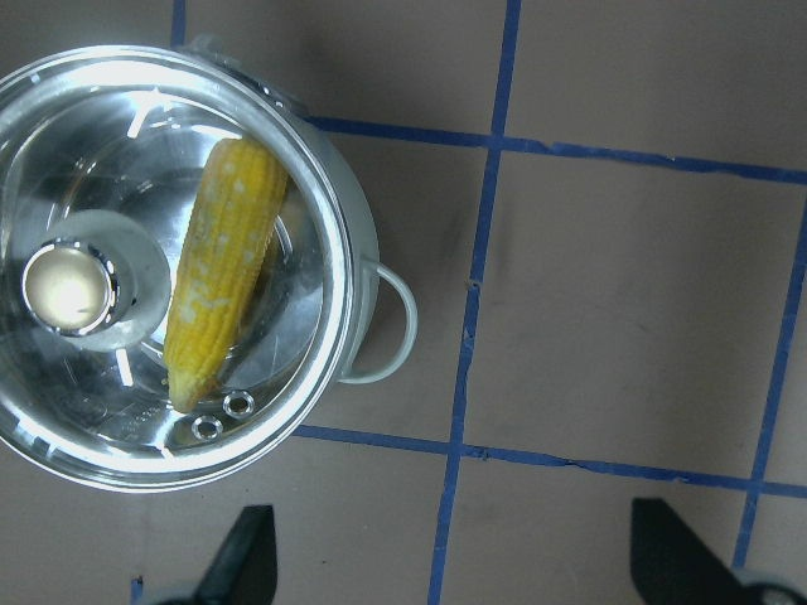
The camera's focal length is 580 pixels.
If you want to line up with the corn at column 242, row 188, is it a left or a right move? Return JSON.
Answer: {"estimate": "left"}
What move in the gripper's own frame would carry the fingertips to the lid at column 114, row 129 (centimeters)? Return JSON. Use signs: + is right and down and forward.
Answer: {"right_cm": -19.3, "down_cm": -14.6, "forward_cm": 21.4}
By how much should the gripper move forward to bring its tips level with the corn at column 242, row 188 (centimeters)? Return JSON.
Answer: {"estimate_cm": 19.7}
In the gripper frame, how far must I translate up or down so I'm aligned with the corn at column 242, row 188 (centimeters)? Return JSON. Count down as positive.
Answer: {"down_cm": -10.9}
